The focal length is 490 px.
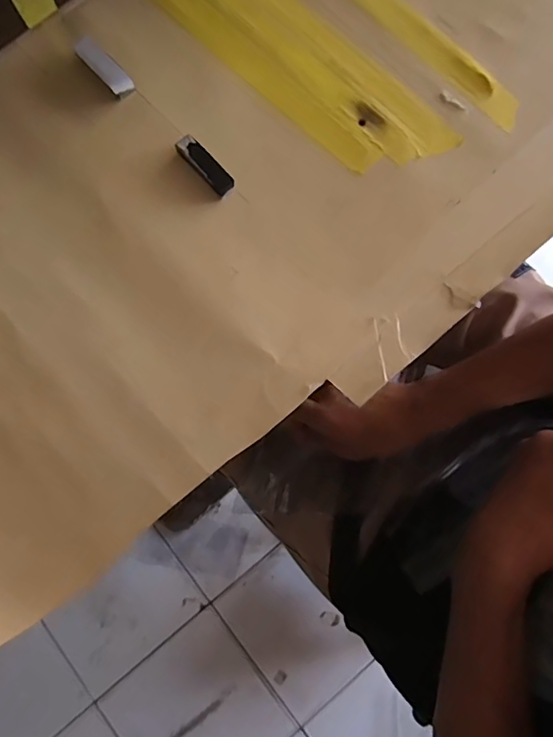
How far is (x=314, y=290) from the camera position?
245 mm

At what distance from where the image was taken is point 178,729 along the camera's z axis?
3.551 feet

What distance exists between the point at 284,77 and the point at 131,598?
1.134 m

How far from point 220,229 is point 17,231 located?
10.3 cm

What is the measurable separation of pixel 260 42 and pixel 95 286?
0.169 metres

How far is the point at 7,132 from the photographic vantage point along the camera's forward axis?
26.5cm

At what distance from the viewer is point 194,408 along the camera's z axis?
226 millimetres

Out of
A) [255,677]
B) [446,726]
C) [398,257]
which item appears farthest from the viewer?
[255,677]

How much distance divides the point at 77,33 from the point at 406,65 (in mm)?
187

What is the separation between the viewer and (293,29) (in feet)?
0.916

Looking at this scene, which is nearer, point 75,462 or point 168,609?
point 75,462

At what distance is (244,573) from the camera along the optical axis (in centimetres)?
112.1

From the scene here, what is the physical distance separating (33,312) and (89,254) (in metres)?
0.039

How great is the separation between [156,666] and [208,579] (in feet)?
0.720

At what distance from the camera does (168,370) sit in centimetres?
23.0

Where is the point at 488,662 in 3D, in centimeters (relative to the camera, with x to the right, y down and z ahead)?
(12.7, 17.6, 29.3)

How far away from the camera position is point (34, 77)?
276mm

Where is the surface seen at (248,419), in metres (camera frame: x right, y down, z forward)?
(-0.013, 0.023, 0.223)

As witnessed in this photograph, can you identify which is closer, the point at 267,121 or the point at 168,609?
the point at 267,121

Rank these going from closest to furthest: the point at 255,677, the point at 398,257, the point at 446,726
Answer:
the point at 398,257 < the point at 446,726 < the point at 255,677

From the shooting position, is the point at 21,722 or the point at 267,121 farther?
the point at 21,722

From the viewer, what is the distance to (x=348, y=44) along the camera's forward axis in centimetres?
27.5

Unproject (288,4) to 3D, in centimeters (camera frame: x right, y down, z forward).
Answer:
(0.7, -21.1, 28.4)
